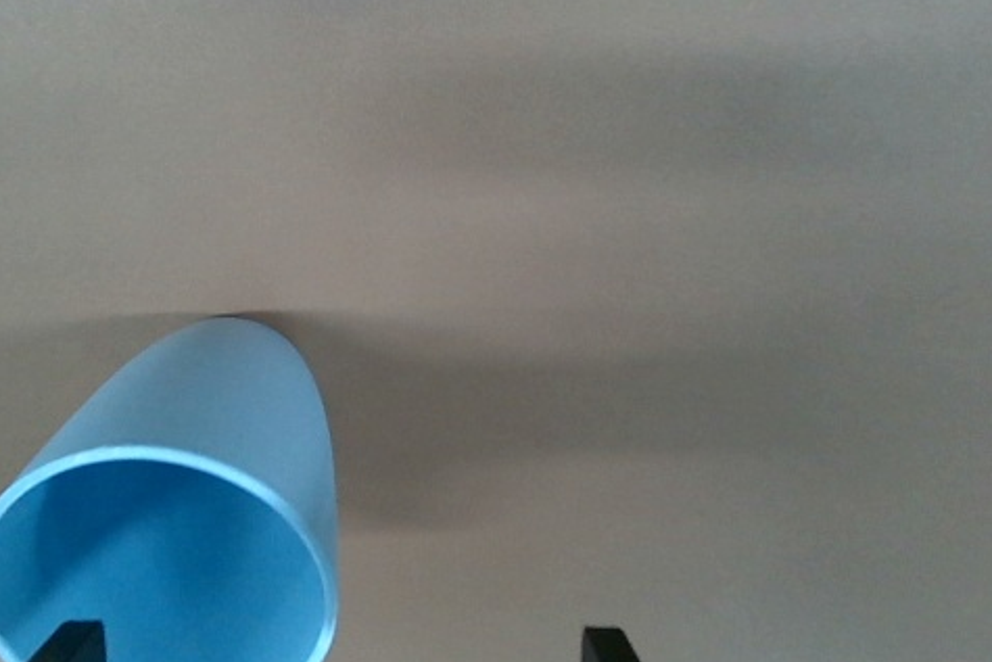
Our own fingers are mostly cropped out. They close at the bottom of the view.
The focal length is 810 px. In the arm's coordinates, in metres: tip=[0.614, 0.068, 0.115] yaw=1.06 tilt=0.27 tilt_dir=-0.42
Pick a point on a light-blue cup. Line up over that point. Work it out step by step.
Light-blue cup: pixel (174, 518)
Where the gripper would land: (358, 400)
Offset right in the image: about -0.055 m
Offset up in the image: about -0.022 m
Image right, in the arm's axes = (cos(yaw), sin(yaw)) = (cos(1.06), sin(1.06)) = (0.489, 0.872)
Image up, in the arm's axes = (-sin(yaw), cos(yaw)) = (-0.872, 0.489)
Move = offset right * image right + offset up * image up = -0.055 * (0.489, 0.872) + (-0.022) * (-0.872, 0.489) = (-0.008, -0.059) m
Target = tip + move = (0.614, 0.068) + (-0.008, -0.059) = (0.606, 0.009) m
Length of the move = sqrt((-0.008)^2 + (-0.059)^2) = 0.060 m
Lined up before moving (within 0.02 m)? 0.060 >= 0.02, so no
